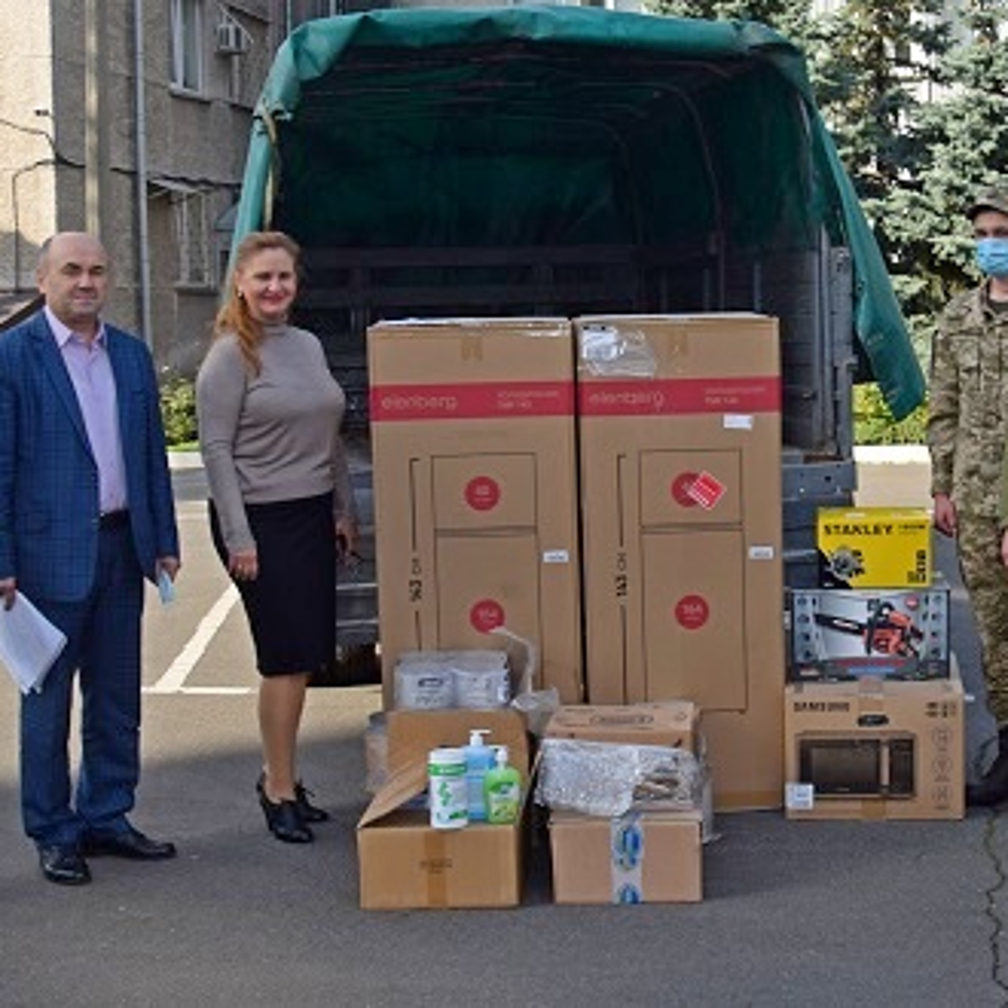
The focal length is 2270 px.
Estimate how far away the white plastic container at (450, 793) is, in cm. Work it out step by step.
Endpoints: (445, 747), (449, 830)
True size ≈ 24.1 cm
Apparent size = sqrt((449 - 445)^2 + (830 - 747)^2) = 83 px
Distance from the camera = focal length * true size / apparent size = 2270 * 24.1 / 83 = 659.1 cm
